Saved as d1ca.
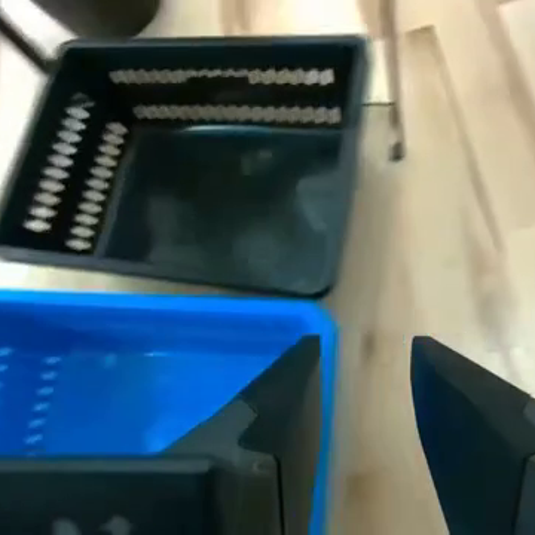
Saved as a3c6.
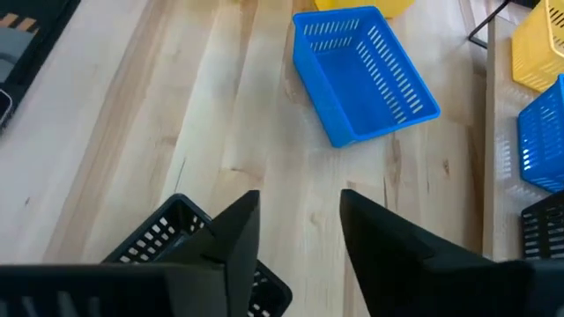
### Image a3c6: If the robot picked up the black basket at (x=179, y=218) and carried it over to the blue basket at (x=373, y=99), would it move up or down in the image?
up

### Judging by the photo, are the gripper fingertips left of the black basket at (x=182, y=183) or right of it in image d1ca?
right

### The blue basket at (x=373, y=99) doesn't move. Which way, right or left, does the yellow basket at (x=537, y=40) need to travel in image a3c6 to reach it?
left

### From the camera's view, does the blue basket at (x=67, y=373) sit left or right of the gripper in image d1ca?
left

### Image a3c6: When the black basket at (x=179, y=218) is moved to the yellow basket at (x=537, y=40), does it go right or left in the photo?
right

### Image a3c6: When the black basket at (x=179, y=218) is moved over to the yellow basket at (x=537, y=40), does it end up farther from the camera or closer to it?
farther

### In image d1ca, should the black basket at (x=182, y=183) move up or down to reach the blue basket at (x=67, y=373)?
down

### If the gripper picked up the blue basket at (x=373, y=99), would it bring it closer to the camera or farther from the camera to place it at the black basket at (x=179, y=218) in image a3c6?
closer

